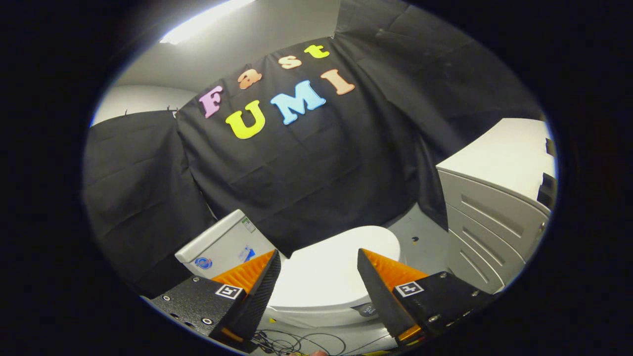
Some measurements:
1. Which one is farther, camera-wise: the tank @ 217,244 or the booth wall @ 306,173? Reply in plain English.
Farther: the booth wall
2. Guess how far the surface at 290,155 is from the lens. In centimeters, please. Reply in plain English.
Approximately 106.9 centimeters.
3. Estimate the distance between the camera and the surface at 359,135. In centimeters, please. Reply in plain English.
Estimated at 102.3 centimeters.
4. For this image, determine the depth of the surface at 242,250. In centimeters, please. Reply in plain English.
I'd say 42.5 centimeters.
